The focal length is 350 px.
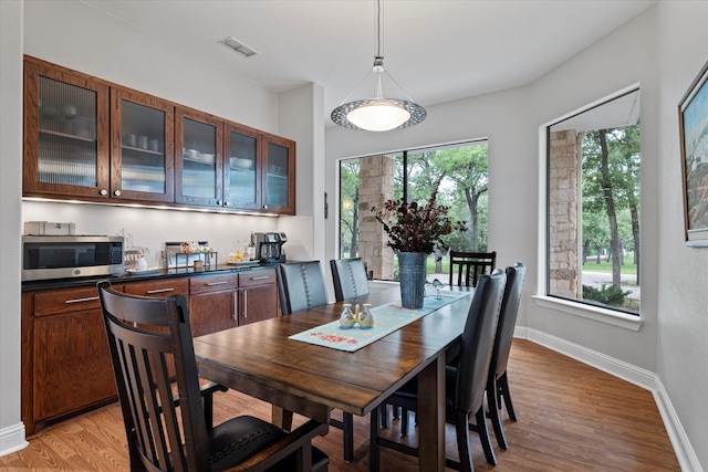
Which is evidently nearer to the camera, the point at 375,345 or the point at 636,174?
the point at 375,345

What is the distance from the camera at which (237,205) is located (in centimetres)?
370

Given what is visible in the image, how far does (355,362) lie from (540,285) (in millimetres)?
3554

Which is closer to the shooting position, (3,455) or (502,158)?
(3,455)

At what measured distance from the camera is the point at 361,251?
18.8ft

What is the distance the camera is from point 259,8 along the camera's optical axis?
2828 mm

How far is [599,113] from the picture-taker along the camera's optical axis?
3.55m

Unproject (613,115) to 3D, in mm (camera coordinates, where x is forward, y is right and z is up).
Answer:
(3447, 2523, 1173)

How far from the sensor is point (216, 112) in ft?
12.7

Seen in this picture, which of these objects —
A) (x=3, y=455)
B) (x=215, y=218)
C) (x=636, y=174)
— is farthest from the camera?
(x=215, y=218)

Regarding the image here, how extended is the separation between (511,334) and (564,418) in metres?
0.78

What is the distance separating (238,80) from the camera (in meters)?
4.08

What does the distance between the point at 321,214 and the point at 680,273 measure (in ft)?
10.7

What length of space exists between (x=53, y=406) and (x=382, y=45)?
378cm

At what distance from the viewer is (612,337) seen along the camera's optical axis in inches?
127

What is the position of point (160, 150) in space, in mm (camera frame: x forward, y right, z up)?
(3033, -1652, 729)

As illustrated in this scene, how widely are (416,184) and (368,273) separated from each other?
1.55 meters

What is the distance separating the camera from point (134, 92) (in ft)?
9.26

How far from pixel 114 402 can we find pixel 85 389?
0.30 metres

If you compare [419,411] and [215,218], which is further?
[215,218]

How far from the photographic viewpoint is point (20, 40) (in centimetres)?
210

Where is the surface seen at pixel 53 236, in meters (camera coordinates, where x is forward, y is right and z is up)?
(2.36, -2.00, 0.00)

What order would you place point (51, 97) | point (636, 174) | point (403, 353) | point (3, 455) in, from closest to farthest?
point (403, 353) < point (3, 455) < point (51, 97) < point (636, 174)
